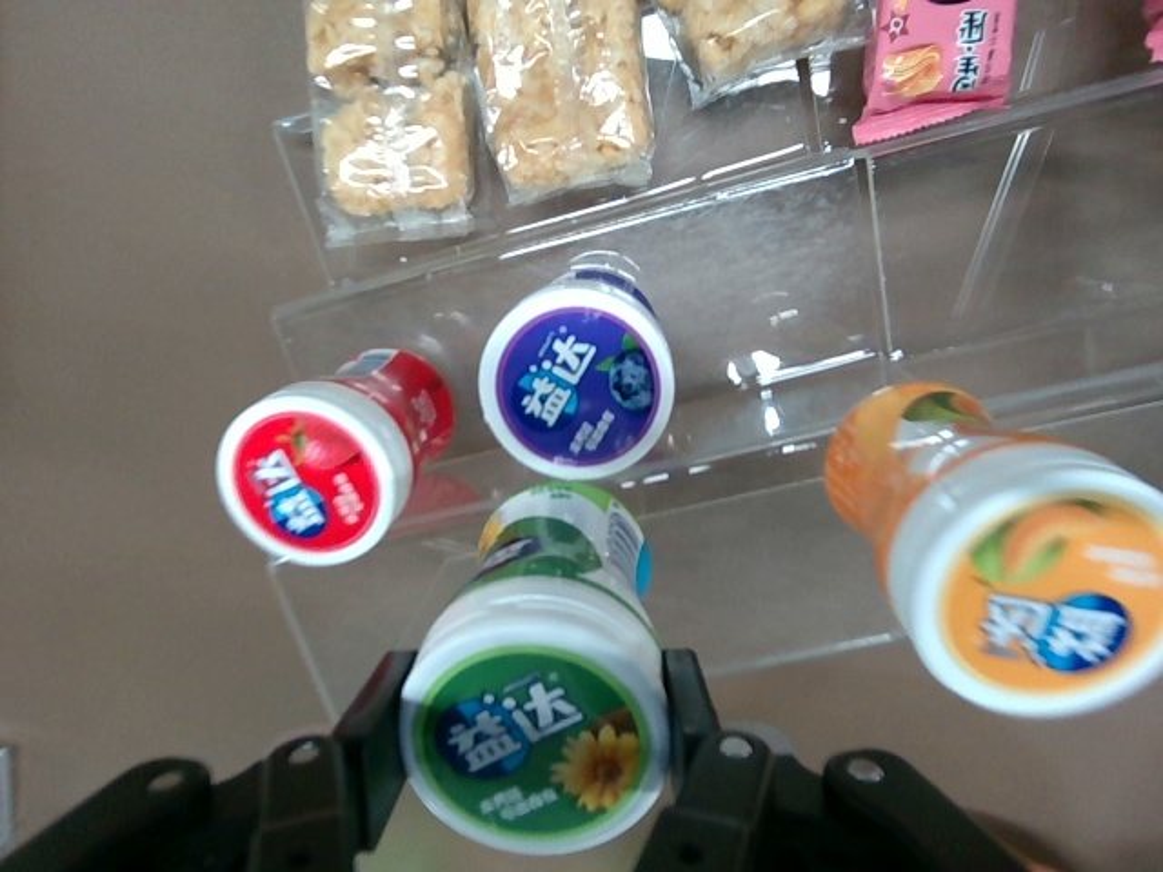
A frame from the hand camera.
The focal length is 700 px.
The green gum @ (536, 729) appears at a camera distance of 13.2 cm.
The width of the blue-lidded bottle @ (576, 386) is 5.6 cm.
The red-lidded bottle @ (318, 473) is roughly 5.3 cm across.
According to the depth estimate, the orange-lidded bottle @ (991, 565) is 13.5 cm from the camera.
